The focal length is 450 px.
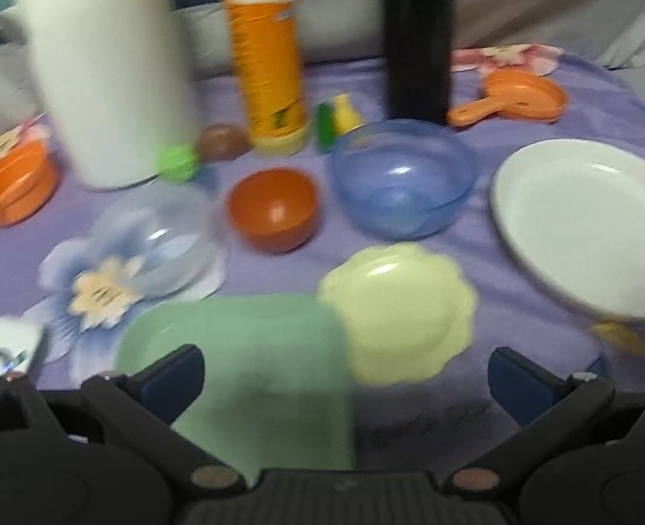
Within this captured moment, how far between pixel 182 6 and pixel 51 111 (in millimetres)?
179

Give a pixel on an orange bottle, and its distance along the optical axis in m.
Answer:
(262, 25), 0.290 m

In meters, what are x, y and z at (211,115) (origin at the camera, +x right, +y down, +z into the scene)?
(-0.117, -0.151, 0.434)

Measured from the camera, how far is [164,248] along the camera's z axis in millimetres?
324

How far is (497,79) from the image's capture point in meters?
0.425

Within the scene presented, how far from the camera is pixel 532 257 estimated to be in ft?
0.918

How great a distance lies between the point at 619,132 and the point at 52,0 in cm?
53.4

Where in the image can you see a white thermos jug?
[101, 37]

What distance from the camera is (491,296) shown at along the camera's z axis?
267 millimetres

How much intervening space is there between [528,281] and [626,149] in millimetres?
213

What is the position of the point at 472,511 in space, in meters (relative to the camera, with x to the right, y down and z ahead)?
(0.021, 0.035, 0.053)

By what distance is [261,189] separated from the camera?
31.5 cm

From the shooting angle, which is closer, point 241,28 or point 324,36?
point 241,28

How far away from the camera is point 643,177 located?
309 mm

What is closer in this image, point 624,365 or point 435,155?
point 624,365

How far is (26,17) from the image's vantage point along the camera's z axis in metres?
0.254

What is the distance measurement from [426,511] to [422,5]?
1.163 feet

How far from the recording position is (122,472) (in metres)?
0.059

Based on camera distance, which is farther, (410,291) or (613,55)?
(613,55)
